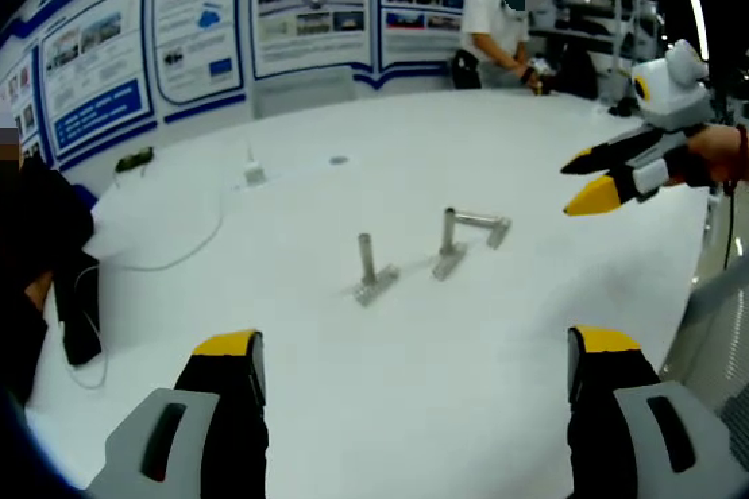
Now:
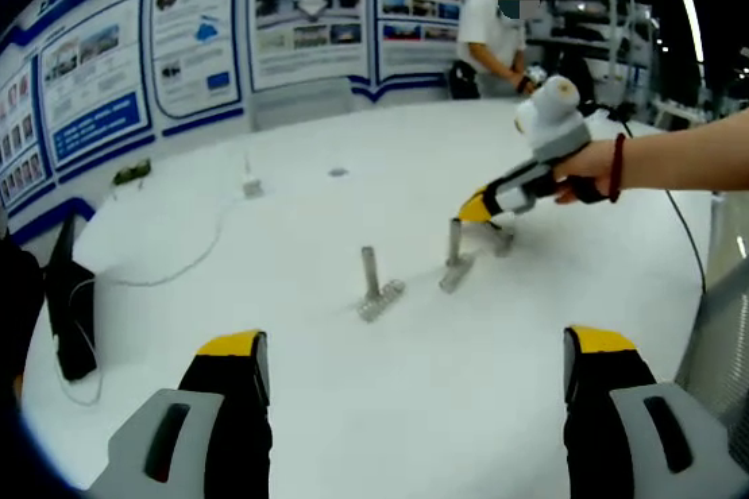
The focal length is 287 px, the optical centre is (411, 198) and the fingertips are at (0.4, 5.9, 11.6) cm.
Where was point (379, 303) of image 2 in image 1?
[374, 288]
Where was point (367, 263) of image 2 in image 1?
[364, 249]
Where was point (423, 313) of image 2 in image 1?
[417, 300]
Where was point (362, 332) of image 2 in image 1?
[358, 317]
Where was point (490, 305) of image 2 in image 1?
[482, 295]
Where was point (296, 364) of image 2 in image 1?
[294, 348]
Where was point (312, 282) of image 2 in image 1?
[311, 268]
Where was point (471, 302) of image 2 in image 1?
[464, 291]
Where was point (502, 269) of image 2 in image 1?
[495, 259]
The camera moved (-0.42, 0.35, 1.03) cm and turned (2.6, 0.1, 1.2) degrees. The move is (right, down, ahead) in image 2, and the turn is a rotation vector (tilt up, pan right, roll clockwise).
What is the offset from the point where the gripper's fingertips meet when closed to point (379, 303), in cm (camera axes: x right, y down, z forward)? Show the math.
Same point in image 1: (374, 288)
Lens distortion: small
With the camera's turn undone = (374, 288) rotated by (-2.6, -0.1, -1.2) degrees = (375, 303)
Parallax in x = 375 - 379 = -4 px, too small to triangulate
Estimated depth ~ 26.1 cm
Right of the camera ~ -3.1 cm
Down from the camera ~ 10.0 cm
From the fingertips = (right, down, depth) - fingertips = (-3.1, 10.0, 26.1) - (0.4, 5.9, 11.6) = (-3.5, 4.1, 14.5) cm
Is that point where the fingertips would close? no
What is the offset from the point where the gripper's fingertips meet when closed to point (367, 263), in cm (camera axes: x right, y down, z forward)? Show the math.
Same point in image 1: (364, 249)
Lens distortion: small
With the camera's turn undone = (364, 249) rotated by (-2.6, -0.1, -1.2) degrees = (364, 264)
Parallax in x = 364 - 367 = -3 px, too small to triangulate
Estimated depth ~ 24.6 cm
Right of the camera = (x - centre x) * depth / focal length = (367 - 411) * 24.6 / 287 = -3.8 cm
Down from the camera = (y - centre y) * depth / focal length = (263 - 198) * 24.6 / 287 = 5.6 cm
From the fingertips = (right, down, depth) - fingertips = (-3.8, 5.6, 24.6) - (0.4, 5.9, 11.6) = (-4.2, -0.3, 13.0) cm
Is that point where the fingertips would close? no
